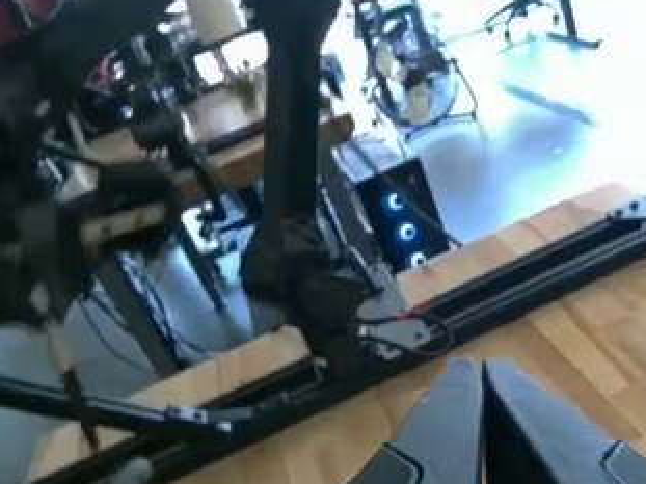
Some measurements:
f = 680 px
1. Let me know how far beyond the point at (308, 470) the point at (208, 379) sits along the viewing direction. In centimetres, please.
About 19 centimeters.
2. How long would a straight line from the point at (356, 181) to the point at (410, 239) be, in centimetres?
About 28 centimeters.
3. If you measured straight from the point at (185, 273) to the point at (308, 470) with a ruler, what would you get, in centimetres?
About 260 centimeters.
4. What is the distance between the camera and the point at (356, 181), in centimetres?
About 224 centimeters.
5. What's the z-distance of the point at (582, 75) from the camera, in centimetres?
About 384 centimeters.
6. Tell me how far into the scene the point at (410, 239) sits, measured from the camera. In centimetres, please.
About 231 centimeters.
7. What's the depth to the point at (626, 123), in centimetres?
About 305 centimeters.
